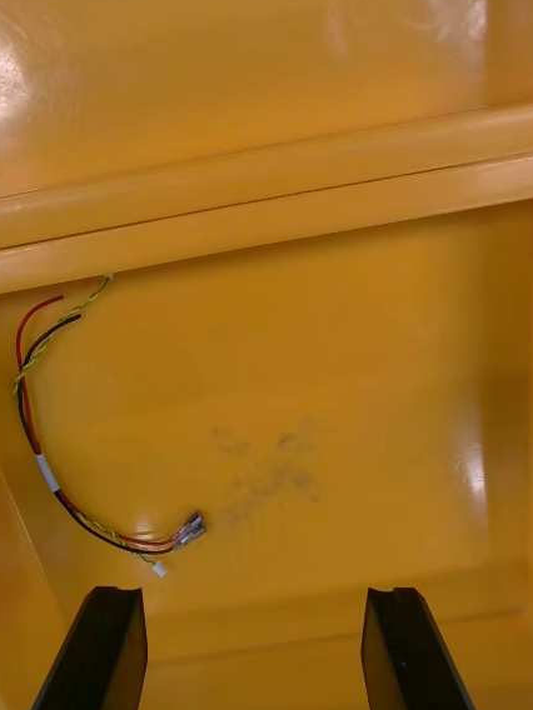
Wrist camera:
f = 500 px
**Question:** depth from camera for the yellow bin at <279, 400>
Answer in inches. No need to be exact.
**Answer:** The yellow bin at <279, 400> sits about 10 in away.

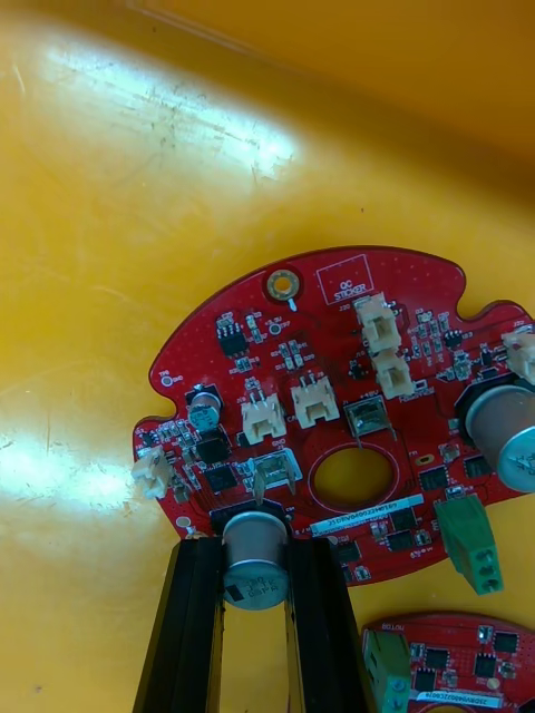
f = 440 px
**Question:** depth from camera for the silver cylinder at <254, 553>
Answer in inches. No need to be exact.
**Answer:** The silver cylinder at <254, 553> sits about 4 in away.

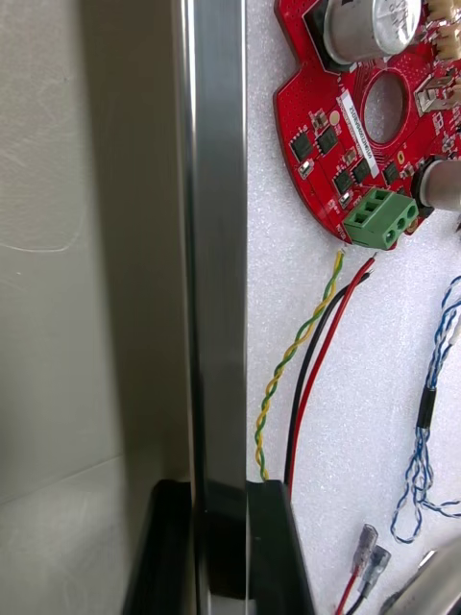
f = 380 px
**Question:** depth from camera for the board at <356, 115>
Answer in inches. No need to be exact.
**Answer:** The board at <356, 115> sits about 4 in away.

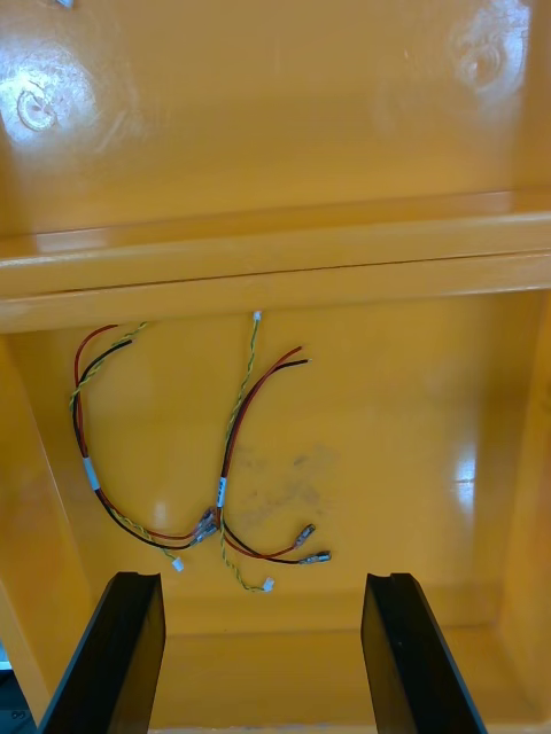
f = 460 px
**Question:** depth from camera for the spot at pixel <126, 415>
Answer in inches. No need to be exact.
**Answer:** The spot at pixel <126, 415> sits about 11 in away.

